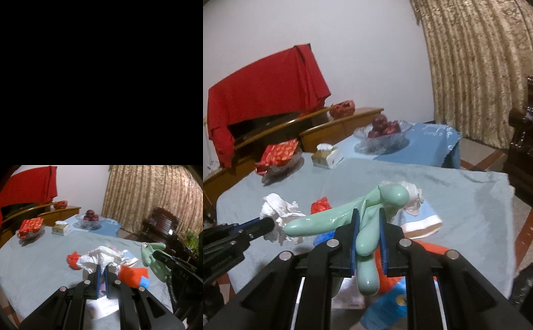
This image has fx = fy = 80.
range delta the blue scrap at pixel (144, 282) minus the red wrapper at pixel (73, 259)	-5.7 centimeters
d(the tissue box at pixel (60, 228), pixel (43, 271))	32.3 centimeters
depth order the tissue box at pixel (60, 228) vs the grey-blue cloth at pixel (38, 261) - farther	the tissue box
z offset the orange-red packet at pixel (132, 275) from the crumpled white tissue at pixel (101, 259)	11.7 centimeters
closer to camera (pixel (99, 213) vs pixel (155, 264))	pixel (155, 264)
